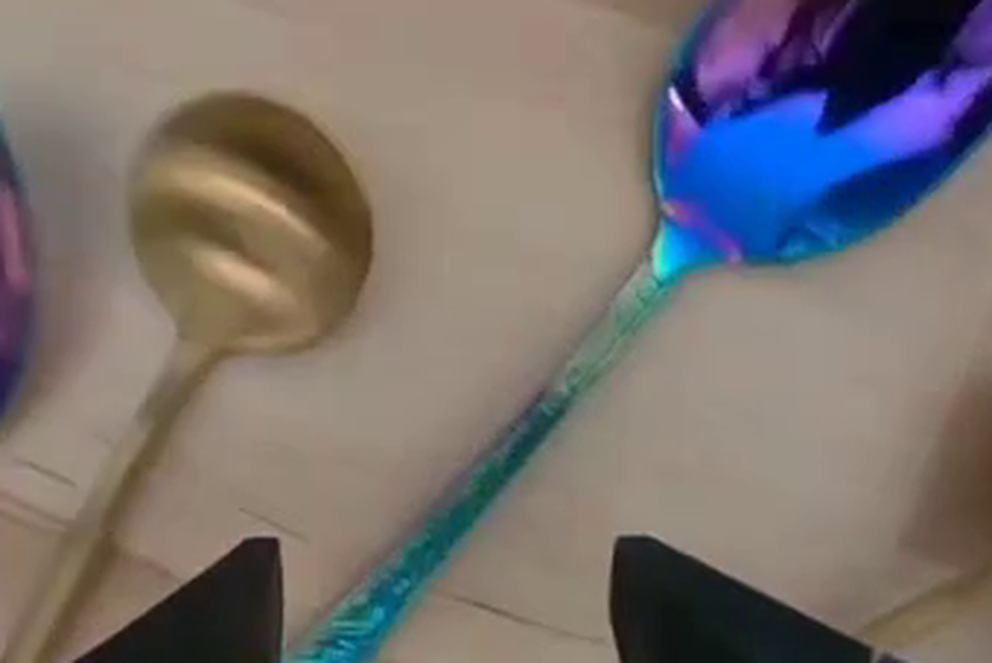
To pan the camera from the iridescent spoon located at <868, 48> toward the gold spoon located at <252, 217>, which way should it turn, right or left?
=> left
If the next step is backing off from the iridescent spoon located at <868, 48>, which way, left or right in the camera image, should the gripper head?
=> left
